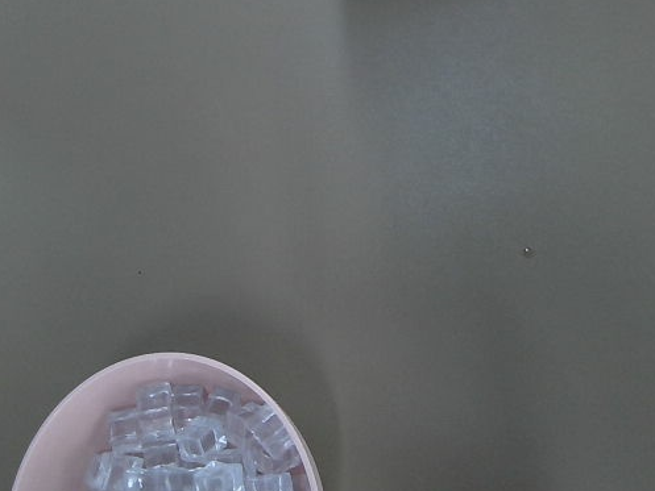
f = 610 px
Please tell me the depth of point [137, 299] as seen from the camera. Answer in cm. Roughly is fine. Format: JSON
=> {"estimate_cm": 49}
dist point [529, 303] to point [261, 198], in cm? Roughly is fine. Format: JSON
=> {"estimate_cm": 22}
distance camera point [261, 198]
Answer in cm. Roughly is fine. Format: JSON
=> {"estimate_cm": 49}
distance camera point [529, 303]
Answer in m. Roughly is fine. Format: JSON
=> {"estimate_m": 0.41}
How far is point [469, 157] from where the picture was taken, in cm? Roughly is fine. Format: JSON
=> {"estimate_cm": 45}
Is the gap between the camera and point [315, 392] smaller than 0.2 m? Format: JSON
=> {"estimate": false}
